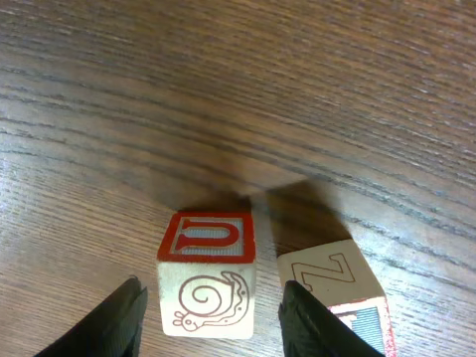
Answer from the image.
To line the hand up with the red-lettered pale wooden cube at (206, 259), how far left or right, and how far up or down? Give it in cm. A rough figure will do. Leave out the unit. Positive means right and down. (0, -1)
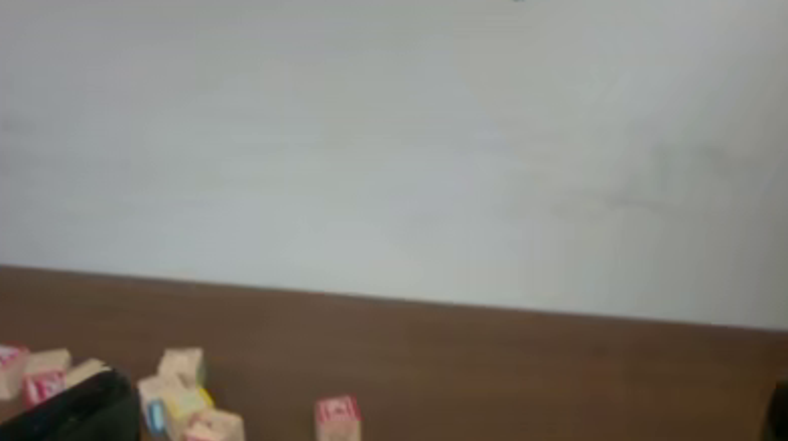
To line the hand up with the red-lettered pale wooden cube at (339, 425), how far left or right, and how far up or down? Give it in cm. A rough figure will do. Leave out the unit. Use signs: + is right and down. (-8, 30)
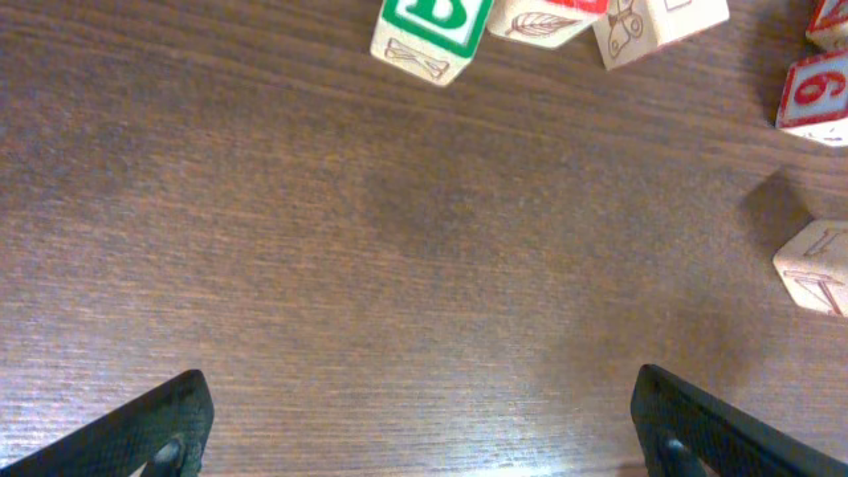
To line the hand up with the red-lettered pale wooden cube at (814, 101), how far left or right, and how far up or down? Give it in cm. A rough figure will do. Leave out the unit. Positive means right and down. (16, -5)
